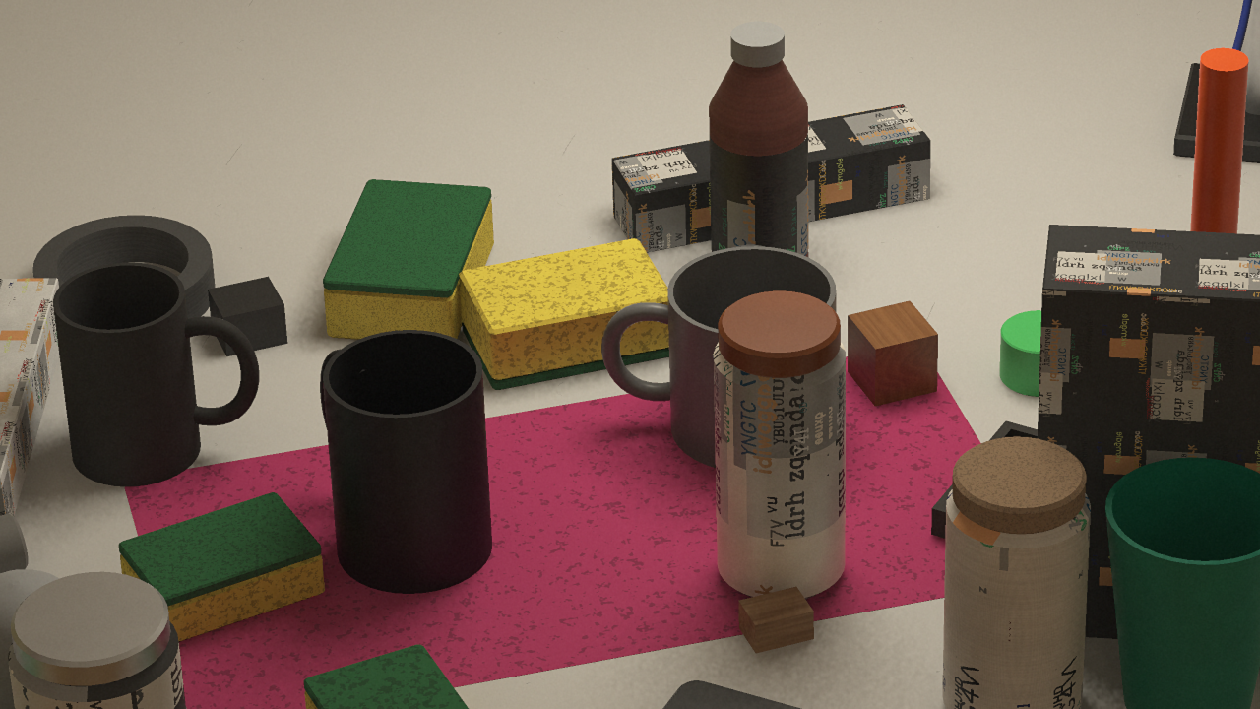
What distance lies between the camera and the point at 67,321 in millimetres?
2107

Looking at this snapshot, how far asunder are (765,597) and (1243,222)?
0.481 m

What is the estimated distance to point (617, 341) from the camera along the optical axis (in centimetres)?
215.6

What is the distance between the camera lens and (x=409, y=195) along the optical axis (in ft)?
7.623

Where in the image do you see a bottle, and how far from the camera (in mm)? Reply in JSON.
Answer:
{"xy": [759, 147], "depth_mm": 2242}

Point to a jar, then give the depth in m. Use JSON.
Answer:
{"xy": [780, 444], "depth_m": 1.986}

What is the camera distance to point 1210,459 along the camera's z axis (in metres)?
1.944

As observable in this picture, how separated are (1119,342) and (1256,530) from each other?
117 millimetres

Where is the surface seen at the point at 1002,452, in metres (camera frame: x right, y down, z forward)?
(0.178, 0.047, 1.909)

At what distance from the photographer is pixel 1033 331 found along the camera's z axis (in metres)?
2.201

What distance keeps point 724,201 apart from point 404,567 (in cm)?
33.9

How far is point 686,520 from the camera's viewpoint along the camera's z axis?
211.0 centimetres

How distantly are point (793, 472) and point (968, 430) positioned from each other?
205 mm

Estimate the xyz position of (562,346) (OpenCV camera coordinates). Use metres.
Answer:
(-0.037, -0.005, 2.216)

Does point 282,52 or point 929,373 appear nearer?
point 929,373

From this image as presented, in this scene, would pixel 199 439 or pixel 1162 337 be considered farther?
pixel 199 439

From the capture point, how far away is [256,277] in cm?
232.6

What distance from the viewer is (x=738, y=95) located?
2.238 m

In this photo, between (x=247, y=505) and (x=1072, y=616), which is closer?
(x=1072, y=616)
